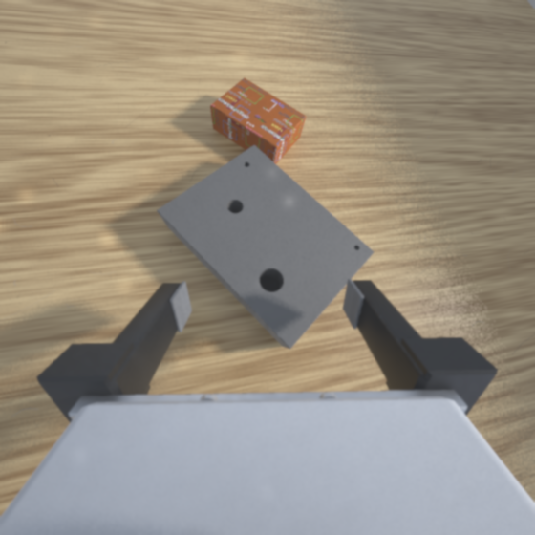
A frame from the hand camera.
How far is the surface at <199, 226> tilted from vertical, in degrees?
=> 90 deg
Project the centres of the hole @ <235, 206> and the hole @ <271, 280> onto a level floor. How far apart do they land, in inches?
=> 2.5 inches
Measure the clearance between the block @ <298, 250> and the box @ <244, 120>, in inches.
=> 0.5 inches
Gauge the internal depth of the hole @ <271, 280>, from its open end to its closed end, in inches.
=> 0.9 inches
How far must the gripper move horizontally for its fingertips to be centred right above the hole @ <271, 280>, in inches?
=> 0.6 inches
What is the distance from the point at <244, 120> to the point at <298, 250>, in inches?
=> 5.2 inches
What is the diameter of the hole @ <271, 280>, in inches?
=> 0.7 inches
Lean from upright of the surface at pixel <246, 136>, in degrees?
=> 0 deg
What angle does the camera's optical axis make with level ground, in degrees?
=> 71 deg
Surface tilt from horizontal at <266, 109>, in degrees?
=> 0 deg
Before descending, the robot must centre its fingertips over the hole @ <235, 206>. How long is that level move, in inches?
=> 2.9 inches
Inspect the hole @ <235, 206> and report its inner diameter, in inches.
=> 0.5 inches
